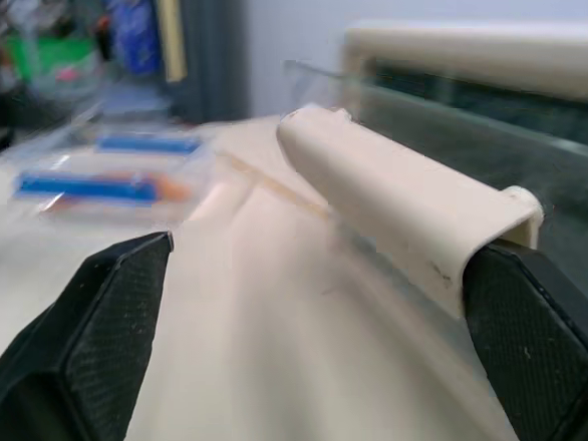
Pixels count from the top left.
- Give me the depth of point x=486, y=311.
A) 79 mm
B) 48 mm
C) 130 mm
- A) 79 mm
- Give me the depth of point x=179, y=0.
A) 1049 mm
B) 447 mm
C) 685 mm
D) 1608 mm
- A) 1049 mm
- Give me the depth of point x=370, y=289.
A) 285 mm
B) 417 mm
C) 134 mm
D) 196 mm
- A) 285 mm
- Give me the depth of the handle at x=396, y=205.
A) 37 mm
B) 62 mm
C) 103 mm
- C) 103 mm
